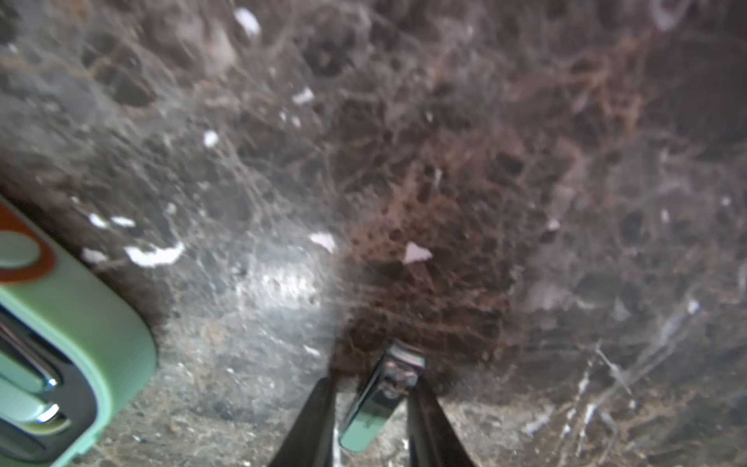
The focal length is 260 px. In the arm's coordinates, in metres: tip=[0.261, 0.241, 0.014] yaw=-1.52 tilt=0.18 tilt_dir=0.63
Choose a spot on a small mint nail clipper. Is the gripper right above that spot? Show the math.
Small mint nail clipper: at (380, 400)
Where the gripper would land: (371, 389)
Gap right in the image ≈ 0.003 m
Gap up in the image ≈ 0.003 m
Image right, in the arm's axes = (cos(yaw), sin(yaw)) = (cos(-1.52), sin(-1.52)) = (0.051, -0.999)
Image up, in the arm's axes = (-sin(yaw), cos(yaw)) = (0.999, 0.051)
Move = gap right · image right + gap up · image up = 0.003 · (0.051, -0.999) + 0.003 · (0.999, 0.051) = (0.003, -0.003) m
New position = tip + move = (0.261, 0.241) + (0.003, -0.003) = (0.264, 0.238) m
Distance to move = √(0.003² + (-0.003)²) = 0.004 m
Lined up (within 0.02 m)? 0.004 < 0.02, so yes
